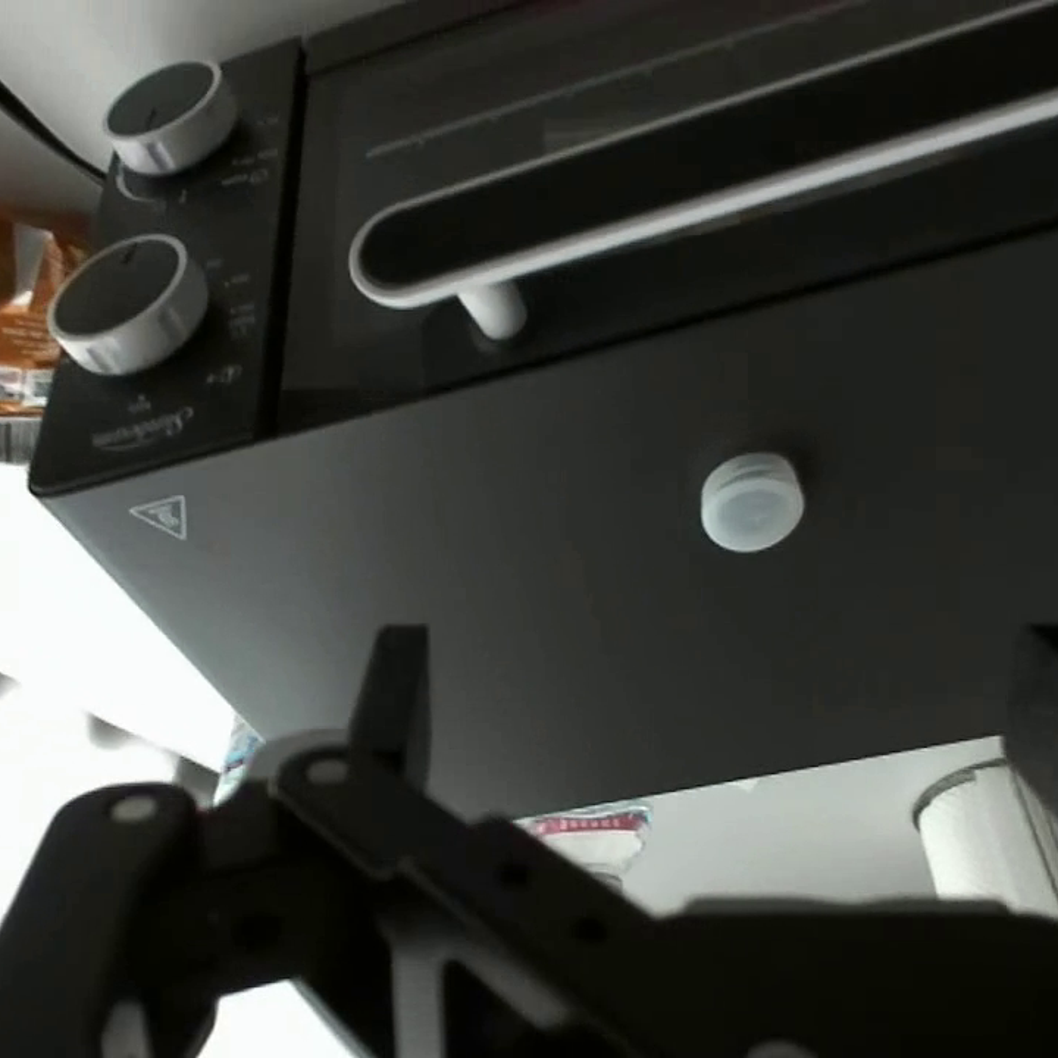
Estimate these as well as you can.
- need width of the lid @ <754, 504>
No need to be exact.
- 3 centimeters
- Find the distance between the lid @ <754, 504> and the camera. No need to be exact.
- 28 centimeters
